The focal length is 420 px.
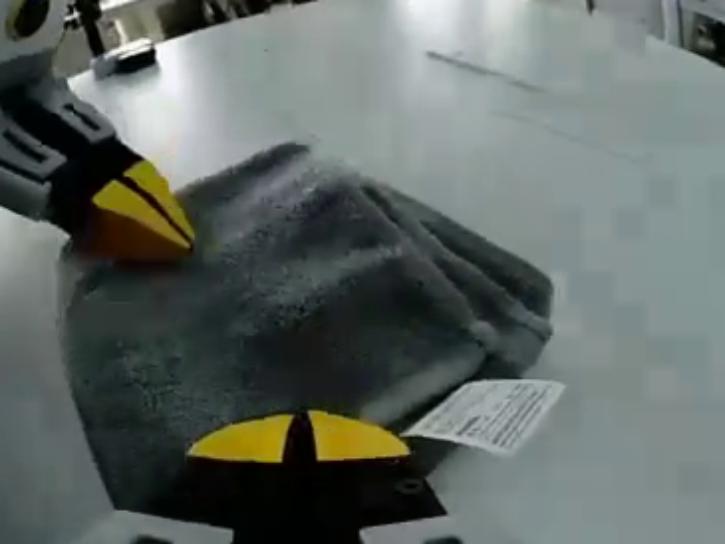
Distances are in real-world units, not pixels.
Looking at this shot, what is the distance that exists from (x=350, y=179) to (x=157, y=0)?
7.017ft

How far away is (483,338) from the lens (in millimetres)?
144

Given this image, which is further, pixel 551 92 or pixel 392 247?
pixel 551 92

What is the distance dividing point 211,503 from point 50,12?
207 mm

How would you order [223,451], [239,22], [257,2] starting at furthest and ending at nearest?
1. [257,2]
2. [239,22]
3. [223,451]

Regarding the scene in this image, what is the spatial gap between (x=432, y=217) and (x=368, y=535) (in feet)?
0.477

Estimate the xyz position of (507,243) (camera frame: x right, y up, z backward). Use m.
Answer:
(0.081, 0.014, -0.225)

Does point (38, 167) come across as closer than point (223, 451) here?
No

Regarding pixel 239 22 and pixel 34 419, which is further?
pixel 239 22

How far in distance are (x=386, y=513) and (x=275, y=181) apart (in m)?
0.167

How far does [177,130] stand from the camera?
341 millimetres

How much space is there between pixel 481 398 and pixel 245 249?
0.365 ft

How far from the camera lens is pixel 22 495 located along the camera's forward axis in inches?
4.74

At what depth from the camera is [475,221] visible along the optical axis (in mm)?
239

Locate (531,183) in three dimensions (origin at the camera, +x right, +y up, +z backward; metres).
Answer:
(0.115, 0.056, -0.263)

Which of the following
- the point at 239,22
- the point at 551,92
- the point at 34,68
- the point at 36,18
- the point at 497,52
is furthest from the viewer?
the point at 239,22

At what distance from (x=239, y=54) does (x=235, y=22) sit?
22.8 cm

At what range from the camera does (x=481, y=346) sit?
143mm

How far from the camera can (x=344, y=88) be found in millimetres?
381

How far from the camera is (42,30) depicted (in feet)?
0.420

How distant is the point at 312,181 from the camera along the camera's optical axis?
7.64 inches

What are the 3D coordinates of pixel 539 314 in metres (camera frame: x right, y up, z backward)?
(0.072, -0.018, -0.159)

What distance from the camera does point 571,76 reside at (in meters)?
0.399
